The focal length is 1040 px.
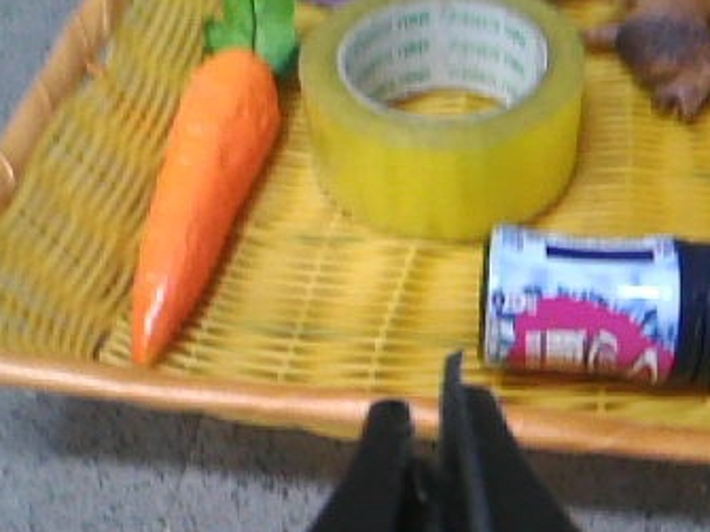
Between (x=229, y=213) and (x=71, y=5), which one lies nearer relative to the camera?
(x=229, y=213)

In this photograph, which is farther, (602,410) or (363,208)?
(363,208)

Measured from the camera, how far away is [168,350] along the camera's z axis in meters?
0.370

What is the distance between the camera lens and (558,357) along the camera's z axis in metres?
0.331

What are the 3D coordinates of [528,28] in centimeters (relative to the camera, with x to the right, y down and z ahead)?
(6.9, -9.4, 40.7)

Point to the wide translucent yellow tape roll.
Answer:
(444, 102)

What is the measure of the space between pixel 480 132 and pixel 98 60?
15.6cm

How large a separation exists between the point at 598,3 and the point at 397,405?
40.9 centimetres

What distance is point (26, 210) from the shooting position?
1.177 feet

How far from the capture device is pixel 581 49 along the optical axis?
1.294ft

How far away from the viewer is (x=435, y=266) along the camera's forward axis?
39.6cm

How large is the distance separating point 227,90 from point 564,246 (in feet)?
0.504

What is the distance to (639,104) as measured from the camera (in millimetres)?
446

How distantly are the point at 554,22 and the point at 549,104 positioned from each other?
5.1 cm

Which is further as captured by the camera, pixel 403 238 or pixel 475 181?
pixel 403 238

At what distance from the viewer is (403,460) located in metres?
0.097

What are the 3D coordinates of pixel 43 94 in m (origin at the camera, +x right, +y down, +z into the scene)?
(-0.113, -0.063, 0.385)

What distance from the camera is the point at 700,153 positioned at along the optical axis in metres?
0.424
